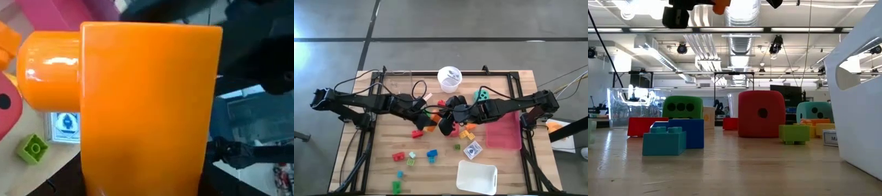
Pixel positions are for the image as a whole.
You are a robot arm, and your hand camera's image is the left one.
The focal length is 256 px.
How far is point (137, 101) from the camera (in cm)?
7.1
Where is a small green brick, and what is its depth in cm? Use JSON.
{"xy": [33, 149], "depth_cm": 36.0}
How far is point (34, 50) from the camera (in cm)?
7.7
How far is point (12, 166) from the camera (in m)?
0.34
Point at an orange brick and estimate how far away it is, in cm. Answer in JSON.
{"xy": [141, 127], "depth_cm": 7.3}
